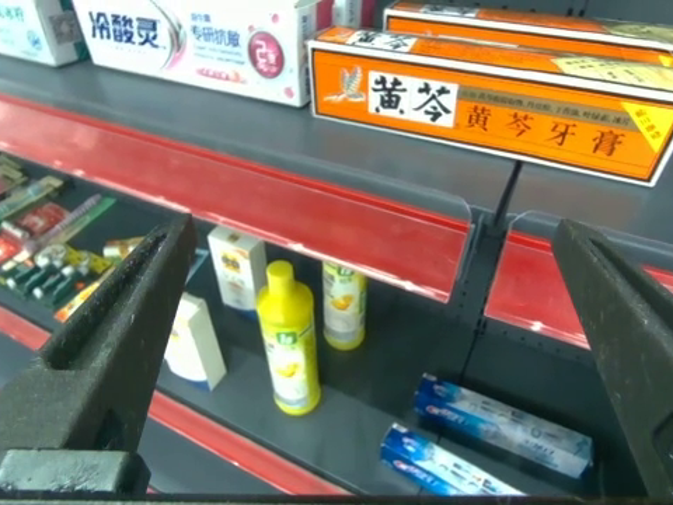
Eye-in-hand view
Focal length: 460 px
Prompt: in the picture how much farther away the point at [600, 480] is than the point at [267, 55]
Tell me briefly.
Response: Around 0.229 meters deeper.

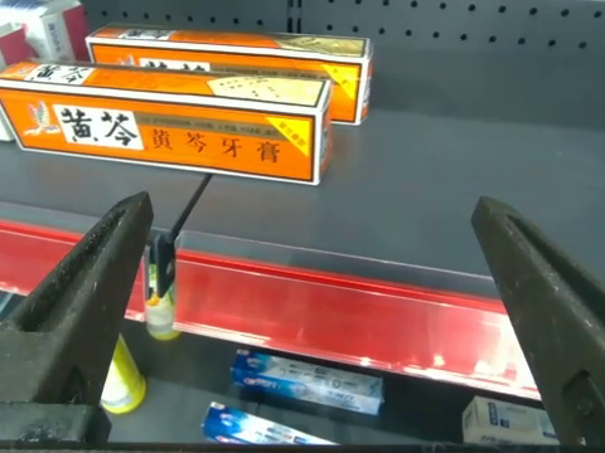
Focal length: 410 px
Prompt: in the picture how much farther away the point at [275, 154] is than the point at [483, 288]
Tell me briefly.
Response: Around 0.038 meters deeper.

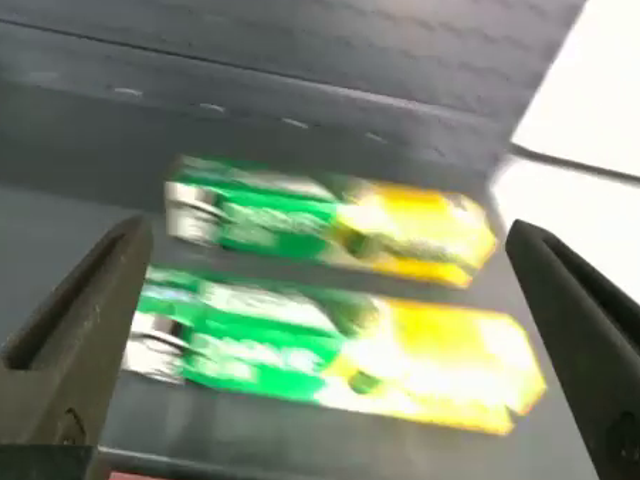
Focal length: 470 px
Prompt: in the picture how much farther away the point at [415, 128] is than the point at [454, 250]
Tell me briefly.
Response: Around 0.099 meters deeper.

